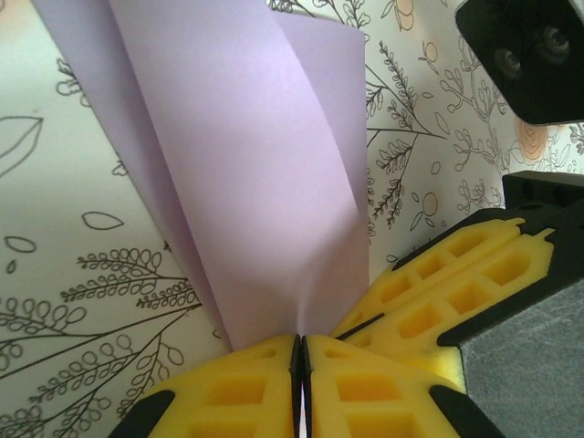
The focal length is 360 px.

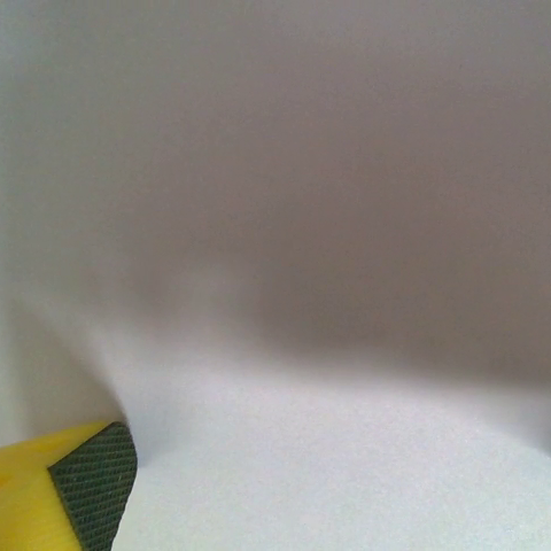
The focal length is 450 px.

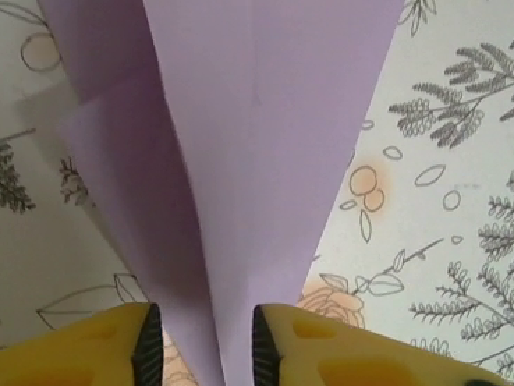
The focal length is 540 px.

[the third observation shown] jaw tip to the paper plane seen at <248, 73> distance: 0.061 m.
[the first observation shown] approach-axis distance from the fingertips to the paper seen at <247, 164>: 0.010 m.
